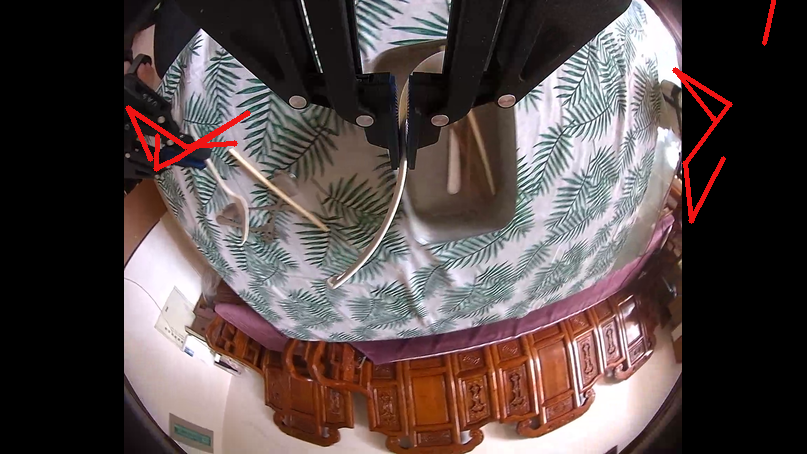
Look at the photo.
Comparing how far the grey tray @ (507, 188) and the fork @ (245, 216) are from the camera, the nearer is the grey tray.
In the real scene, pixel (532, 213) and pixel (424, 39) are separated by 0.278 metres, point to point.
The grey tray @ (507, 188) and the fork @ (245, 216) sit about 0.385 metres from each other.
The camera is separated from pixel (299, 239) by 0.315 metres.
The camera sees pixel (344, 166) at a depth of 0.246 metres.
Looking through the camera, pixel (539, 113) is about 0.202 metres away.
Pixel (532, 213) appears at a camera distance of 0.288 metres.
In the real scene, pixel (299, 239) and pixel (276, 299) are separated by 0.248 metres, point to point.
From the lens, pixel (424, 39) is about 0.161 metres away.
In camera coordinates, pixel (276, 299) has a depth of 0.431 metres.
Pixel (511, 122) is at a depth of 0.167 metres.
